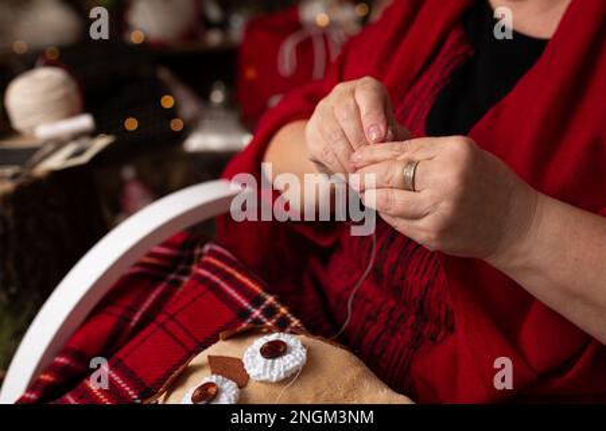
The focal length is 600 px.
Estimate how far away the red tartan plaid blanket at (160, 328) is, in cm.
70.9
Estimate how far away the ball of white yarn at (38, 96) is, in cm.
137.4
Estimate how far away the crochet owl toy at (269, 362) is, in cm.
56.3
